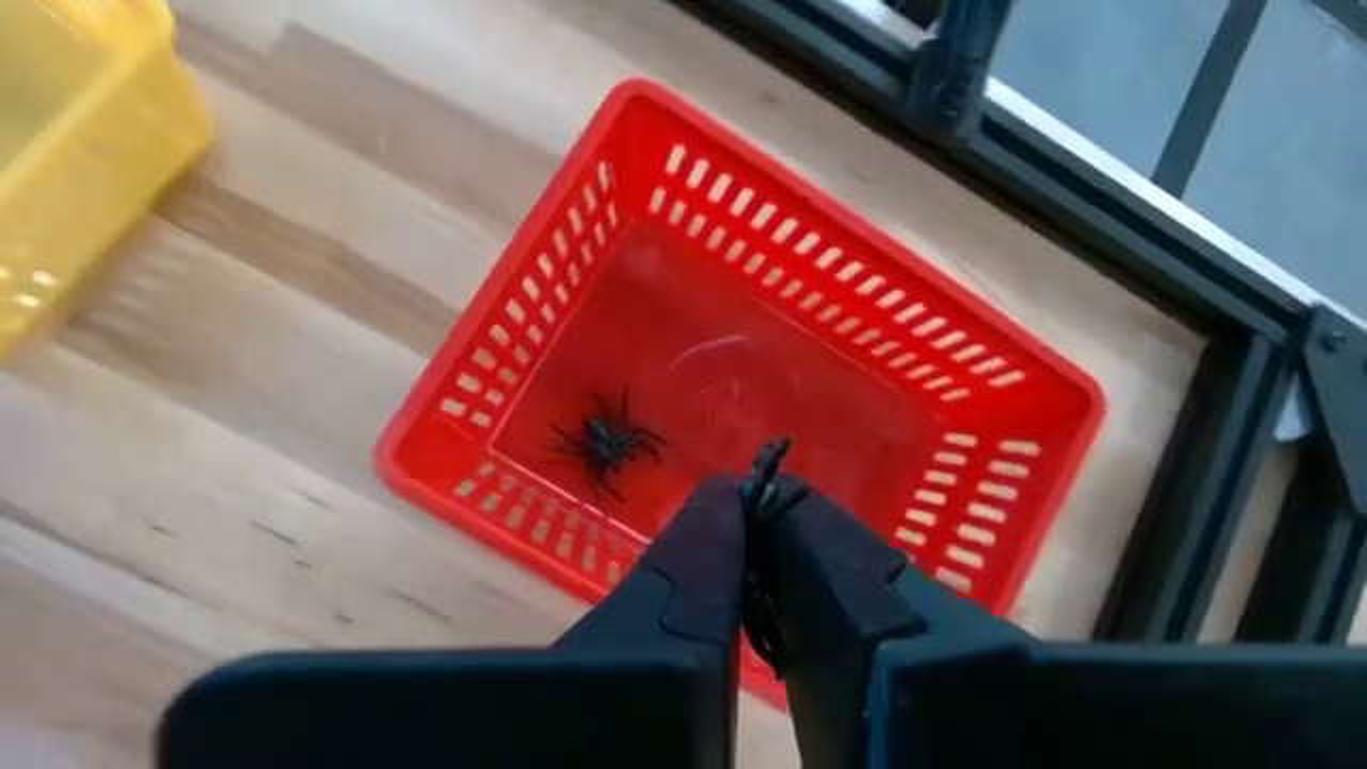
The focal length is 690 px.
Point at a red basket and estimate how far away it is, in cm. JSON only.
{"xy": [695, 287], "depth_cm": 22.1}
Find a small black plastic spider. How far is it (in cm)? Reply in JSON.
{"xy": [609, 441], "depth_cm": 21.3}
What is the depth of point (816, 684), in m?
0.077
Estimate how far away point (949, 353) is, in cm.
20.2
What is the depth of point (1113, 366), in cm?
25.2
